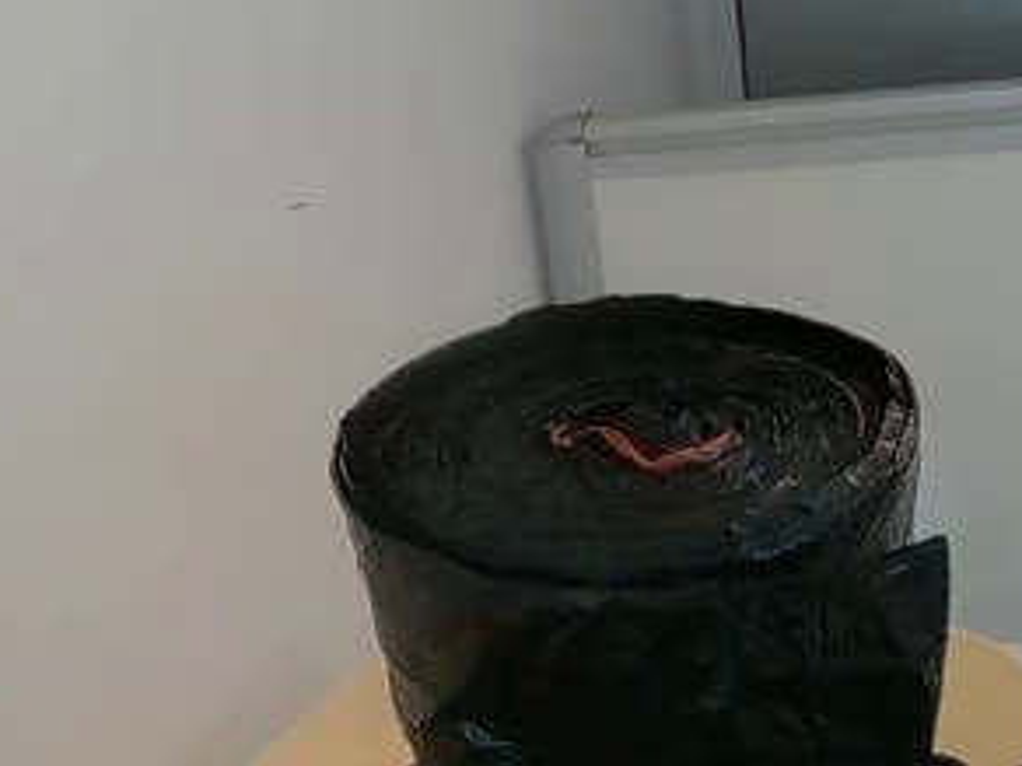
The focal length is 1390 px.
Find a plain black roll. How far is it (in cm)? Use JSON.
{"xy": [666, 613], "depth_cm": 11.0}
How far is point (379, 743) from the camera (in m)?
0.51
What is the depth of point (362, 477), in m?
0.12
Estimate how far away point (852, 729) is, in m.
0.12
